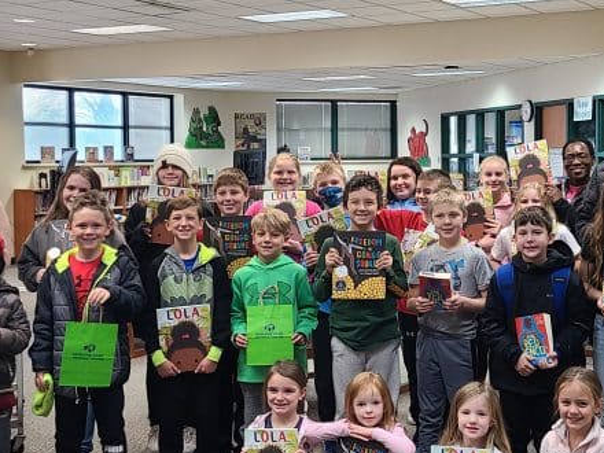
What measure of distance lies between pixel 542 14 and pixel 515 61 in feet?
3.84

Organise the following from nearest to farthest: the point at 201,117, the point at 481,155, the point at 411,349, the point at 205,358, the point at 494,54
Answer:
the point at 205,358 < the point at 411,349 < the point at 494,54 < the point at 481,155 < the point at 201,117

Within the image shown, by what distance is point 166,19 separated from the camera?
1054 centimetres

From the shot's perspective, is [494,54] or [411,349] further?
[494,54]

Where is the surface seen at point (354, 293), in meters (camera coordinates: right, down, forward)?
(0.22, 0.27, 3.90)

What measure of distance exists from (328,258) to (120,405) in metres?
1.00

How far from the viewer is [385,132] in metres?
19.8

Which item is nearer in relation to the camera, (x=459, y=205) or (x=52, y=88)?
(x=459, y=205)

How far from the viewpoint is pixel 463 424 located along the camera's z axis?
3.20 m

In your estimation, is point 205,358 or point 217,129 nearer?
point 205,358

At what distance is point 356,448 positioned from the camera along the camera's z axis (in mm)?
3391

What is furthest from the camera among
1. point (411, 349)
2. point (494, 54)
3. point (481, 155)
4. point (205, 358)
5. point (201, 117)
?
point (201, 117)

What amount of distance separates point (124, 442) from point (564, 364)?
5.81ft

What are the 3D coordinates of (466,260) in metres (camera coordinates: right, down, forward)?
(0.67, 0.14, 3.90)

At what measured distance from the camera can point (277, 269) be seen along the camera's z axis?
158 inches

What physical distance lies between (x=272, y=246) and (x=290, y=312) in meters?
0.31

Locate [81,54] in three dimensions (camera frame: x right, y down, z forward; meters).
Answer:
(-2.93, -2.32, 13.19)

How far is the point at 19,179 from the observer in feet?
47.2

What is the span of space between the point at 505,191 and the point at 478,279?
1339mm

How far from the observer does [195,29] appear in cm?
1128

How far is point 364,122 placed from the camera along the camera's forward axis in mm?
19817

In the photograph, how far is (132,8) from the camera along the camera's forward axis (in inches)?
383

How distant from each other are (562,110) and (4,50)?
756 centimetres
